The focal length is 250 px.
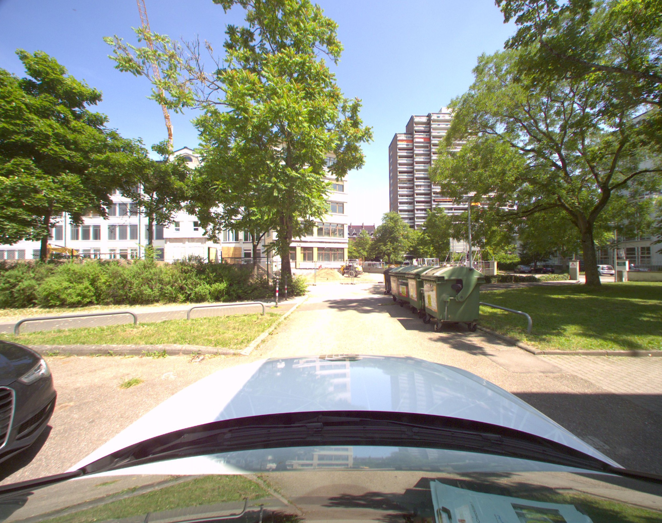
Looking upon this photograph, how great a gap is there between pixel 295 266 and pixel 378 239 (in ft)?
79.6

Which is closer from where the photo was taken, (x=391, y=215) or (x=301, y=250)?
(x=301, y=250)

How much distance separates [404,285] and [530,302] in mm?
4401

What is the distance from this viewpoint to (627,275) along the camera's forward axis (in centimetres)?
2052

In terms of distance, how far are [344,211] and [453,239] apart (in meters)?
28.5

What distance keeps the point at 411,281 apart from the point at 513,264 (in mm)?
55337

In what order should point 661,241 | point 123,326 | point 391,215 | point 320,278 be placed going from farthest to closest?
point 391,215 > point 320,278 > point 661,241 > point 123,326

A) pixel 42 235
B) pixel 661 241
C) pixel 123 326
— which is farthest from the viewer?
pixel 661 241

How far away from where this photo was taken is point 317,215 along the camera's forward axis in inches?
408

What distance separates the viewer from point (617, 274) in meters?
19.3

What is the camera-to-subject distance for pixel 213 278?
10.6 m

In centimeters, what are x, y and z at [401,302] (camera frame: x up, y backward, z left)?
(-155, -914, -244)

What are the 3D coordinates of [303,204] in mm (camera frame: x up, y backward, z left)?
(2107, -9470, 1220)

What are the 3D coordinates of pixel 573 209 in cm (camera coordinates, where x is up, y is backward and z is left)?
(273, -1359, -1306)

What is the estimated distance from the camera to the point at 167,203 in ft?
38.3

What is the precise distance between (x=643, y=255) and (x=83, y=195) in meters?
63.2

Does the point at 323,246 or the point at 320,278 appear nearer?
the point at 320,278

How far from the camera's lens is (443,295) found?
214 inches

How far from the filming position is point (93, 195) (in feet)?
33.2

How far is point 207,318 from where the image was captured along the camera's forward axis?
6.81 metres

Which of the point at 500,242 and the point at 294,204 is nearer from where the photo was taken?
the point at 294,204

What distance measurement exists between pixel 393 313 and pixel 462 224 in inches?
488

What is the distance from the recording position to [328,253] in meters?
42.3
